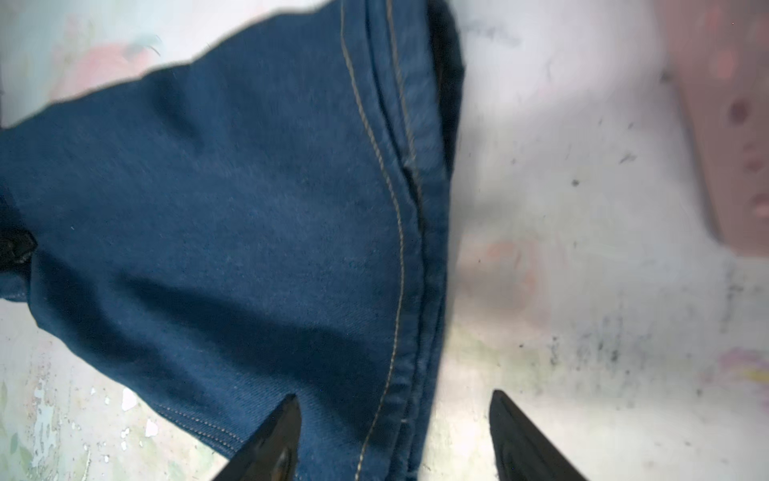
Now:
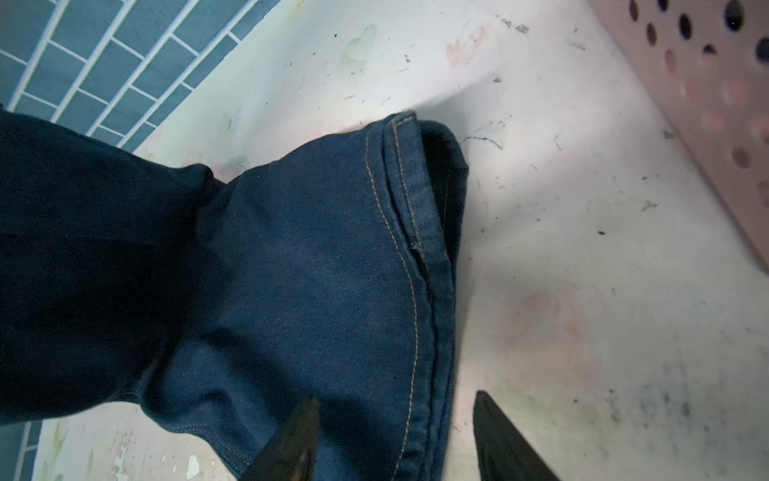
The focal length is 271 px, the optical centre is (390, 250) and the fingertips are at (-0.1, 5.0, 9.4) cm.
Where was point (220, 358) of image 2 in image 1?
[154, 308]
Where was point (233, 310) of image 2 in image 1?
[168, 251]
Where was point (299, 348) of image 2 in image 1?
[259, 290]
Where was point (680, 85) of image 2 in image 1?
[700, 15]
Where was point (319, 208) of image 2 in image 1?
[273, 117]
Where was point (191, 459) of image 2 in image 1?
[125, 392]
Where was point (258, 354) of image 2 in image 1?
[207, 297]
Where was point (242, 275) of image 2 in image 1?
[171, 208]
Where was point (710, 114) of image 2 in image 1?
[722, 55]
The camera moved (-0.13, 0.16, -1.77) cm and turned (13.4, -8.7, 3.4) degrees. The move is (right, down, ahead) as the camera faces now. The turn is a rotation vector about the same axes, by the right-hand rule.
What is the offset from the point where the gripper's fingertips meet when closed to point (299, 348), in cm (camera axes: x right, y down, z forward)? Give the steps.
Match in image 1: (259, 290)
Lens distortion: small, but non-square pixels can throw off triangulation
Depth ≈ 18.1 cm
Right of the camera ≈ -6.1 cm
Down from the camera ≈ 6.1 cm
Offset = (right, down, depth) - fingertips = (-6.1, 6.1, 18.1) - (-0.1, 5.0, 9.4) = (-6.0, 1.1, 8.7) cm
Between the fingers? no
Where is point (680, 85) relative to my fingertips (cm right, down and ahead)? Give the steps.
Match in image 1: (700, 15)
Lens distortion: small
Corrected for the turn = (700, 15) rotated by (-13.4, 8.7, -3.4) degrees = (728, 60)
Shift in x = 728 - 680 = 48 px
Pixels from centre = 728 - 390 = 338 px
Depth = (focal length * move right - pixels from centre * move ahead) / shift = (271 * (-0.13) - 338 * (-1.77)) / 48 = (-35.23 - (-598.26)) / 48 = 563.03 / 48 = 11.7 cm
Right of the camera ≈ 12.5 cm
Down from the camera ≈ -6.7 cm
Offset = (right, down, depth) - fingertips = (12.5, -6.7, 11.7) - (-0.1, 5.0, 9.4) = (12.6, -11.7, 2.3) cm
Between the fingers? no
